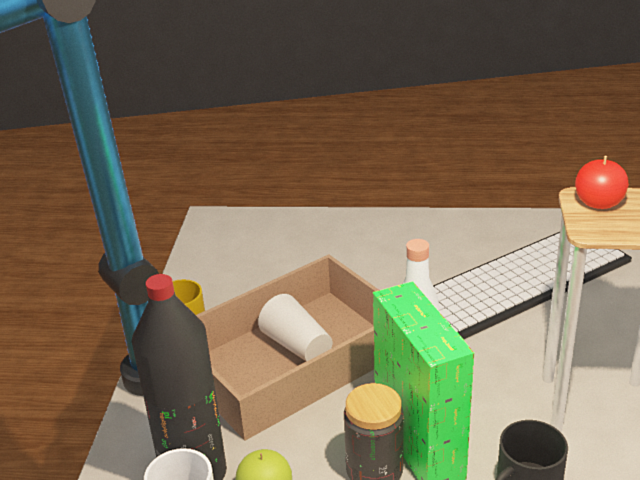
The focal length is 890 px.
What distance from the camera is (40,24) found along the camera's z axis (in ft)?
10.863

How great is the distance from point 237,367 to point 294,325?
0.111 m

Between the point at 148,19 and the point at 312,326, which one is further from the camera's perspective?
the point at 148,19

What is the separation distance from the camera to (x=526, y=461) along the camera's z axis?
1.158 meters

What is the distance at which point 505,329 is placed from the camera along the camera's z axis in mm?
1393

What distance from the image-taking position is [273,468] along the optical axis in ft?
3.591

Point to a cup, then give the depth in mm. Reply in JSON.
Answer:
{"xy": [293, 327], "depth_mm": 1321}

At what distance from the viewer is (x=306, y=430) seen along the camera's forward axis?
1.232 meters

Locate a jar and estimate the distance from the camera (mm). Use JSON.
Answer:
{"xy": [373, 433], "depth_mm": 1077}

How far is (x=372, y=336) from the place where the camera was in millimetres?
1294

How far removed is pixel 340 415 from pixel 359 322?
0.207 m

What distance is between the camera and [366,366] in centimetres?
131.6

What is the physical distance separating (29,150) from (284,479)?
8.423 feet

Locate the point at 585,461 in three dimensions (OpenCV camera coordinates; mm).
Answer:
(347, 290, 1160)

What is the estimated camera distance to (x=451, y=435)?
108.8cm

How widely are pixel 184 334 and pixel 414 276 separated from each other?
0.340 metres

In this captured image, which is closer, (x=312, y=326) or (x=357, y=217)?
(x=312, y=326)

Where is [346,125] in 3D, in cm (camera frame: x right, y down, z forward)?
(10.1, -43.8, 339.6)

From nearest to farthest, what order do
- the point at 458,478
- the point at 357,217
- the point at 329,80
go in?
the point at 458,478 → the point at 357,217 → the point at 329,80
